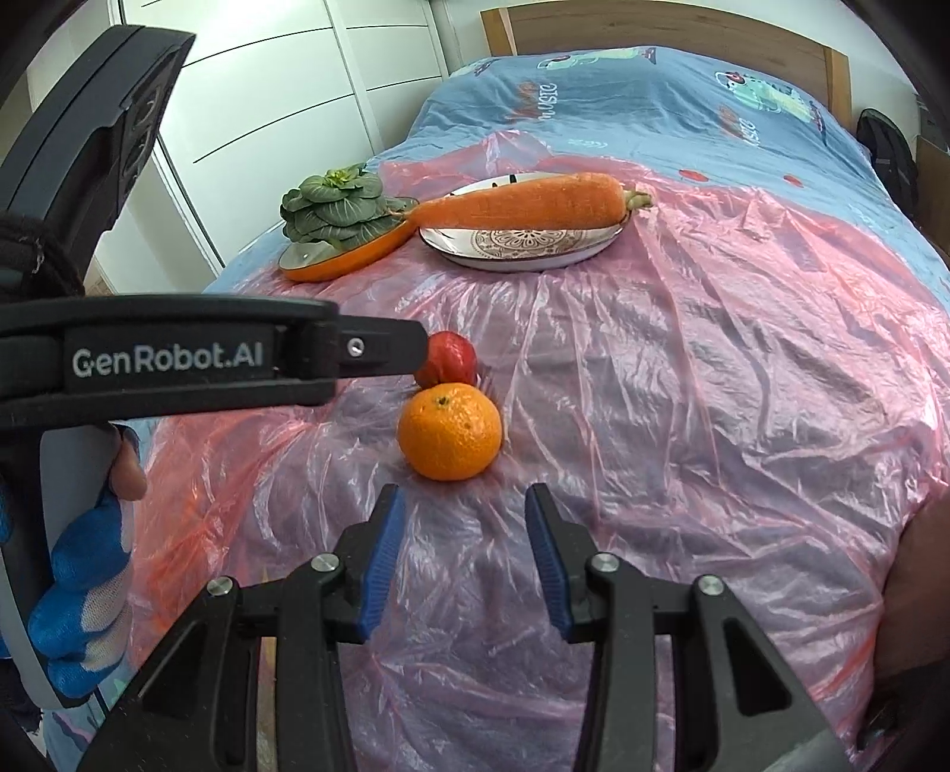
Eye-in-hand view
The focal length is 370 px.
the orange at (x=450, y=427) est. width: 4.5 centimeters.
farther from lens, the orange at (x=450, y=427) or the red fruit at (x=453, y=360): The red fruit.
the orange at (x=450, y=427) to the red fruit at (x=453, y=360) dist: 4.5 centimeters.
